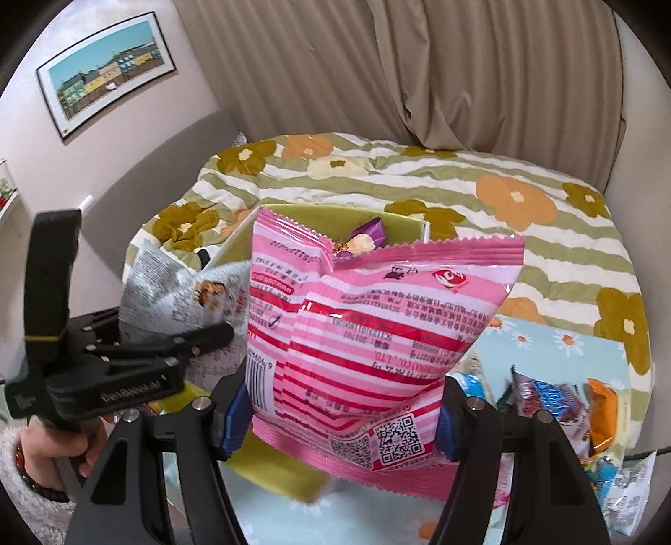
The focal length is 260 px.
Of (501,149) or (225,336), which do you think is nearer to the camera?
(225,336)

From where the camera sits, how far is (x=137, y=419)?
0.060m

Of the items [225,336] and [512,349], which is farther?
[512,349]

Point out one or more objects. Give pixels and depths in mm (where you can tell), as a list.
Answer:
- daisy cloth (557,340)
- purple packet (365,239): 261 mm
- box (235,247): 300 mm
- pink bag (368,336): 75 mm

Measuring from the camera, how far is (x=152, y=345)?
0.114 meters

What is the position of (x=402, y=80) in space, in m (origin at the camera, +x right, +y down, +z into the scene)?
(0.249, -0.763, 0.710)

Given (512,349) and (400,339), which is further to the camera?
(512,349)

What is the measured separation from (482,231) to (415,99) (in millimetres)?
582

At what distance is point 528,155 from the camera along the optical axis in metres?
0.756

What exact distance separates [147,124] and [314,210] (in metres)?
1.082

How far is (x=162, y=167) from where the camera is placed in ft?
2.705

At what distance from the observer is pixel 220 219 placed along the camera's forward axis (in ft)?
2.633

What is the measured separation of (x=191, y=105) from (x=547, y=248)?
1495mm

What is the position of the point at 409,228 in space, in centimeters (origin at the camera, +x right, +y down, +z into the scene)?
(7.6, -5.9, 25.6)

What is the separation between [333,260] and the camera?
9.3 centimetres

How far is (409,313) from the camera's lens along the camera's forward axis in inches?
2.86

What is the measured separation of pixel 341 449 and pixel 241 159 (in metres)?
1.079

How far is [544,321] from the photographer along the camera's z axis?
0.390 m
